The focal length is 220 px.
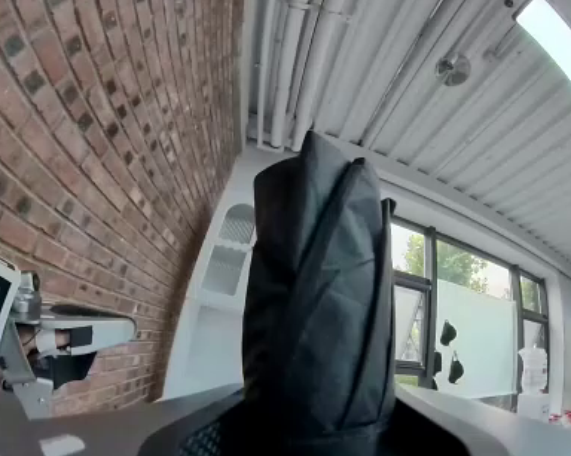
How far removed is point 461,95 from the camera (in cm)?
123.3

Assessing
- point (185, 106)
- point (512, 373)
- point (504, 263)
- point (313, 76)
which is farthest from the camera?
point (504, 263)

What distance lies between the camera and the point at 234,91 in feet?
4.45

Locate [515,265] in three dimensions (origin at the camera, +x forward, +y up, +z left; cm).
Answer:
(207.1, -33.7, -306.4)

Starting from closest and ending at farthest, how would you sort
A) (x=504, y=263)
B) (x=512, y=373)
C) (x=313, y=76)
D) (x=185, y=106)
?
(x=185, y=106), (x=313, y=76), (x=512, y=373), (x=504, y=263)

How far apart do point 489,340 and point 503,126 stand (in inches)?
85.25

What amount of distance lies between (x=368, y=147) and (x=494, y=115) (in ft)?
3.50

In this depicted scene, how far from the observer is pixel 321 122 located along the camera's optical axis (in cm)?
190.5

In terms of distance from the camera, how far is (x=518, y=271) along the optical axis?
2.03m

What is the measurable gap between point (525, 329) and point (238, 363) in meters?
3.38

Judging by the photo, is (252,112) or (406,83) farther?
(252,112)

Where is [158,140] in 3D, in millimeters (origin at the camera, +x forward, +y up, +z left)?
(806, 334, 470)

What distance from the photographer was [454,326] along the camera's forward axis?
1691mm

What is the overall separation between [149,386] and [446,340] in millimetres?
2401

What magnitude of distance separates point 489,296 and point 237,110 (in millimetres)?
3103

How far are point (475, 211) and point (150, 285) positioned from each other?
2.74m

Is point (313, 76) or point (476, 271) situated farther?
point (476, 271)

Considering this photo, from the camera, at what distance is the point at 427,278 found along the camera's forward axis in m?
1.88

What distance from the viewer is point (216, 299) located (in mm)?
1072

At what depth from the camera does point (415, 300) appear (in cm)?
183.2

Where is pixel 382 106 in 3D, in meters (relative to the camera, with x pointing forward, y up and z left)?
(1.585, 0.967, -0.701)

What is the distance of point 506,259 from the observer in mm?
2065

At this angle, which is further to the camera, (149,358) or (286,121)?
(286,121)
